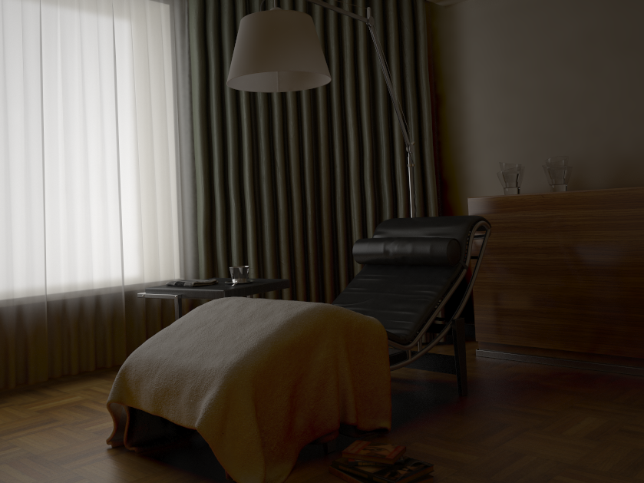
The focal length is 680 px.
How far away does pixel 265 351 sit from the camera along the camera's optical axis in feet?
7.33

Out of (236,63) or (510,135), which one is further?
(510,135)

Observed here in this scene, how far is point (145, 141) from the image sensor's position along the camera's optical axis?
159 inches

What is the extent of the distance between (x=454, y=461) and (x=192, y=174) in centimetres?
260

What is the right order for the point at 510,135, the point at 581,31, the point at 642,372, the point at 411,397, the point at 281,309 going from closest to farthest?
the point at 281,309, the point at 411,397, the point at 642,372, the point at 581,31, the point at 510,135

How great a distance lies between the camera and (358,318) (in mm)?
2588

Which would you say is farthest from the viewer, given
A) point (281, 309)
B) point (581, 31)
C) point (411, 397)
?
point (581, 31)

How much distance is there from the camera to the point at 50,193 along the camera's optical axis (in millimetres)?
3591

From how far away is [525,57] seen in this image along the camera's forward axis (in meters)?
4.04

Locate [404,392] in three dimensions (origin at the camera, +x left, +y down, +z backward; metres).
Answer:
(-0.38, 0.69, -3.21)

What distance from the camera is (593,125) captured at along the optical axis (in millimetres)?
3808

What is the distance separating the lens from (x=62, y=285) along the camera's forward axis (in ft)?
12.0

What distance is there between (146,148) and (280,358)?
2.21m

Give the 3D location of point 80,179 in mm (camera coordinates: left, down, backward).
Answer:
(1344, -346, -3723)

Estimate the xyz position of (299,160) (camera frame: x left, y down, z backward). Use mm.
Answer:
(141, -511, -4264)

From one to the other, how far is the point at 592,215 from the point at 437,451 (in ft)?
5.30

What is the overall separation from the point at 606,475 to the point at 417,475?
58 cm

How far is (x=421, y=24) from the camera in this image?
4.26 m

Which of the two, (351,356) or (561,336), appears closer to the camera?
(351,356)

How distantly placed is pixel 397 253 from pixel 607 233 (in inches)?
41.2

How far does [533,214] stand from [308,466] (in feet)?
6.42

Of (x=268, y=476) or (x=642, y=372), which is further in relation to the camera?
(x=642, y=372)

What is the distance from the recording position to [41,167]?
11.6 feet
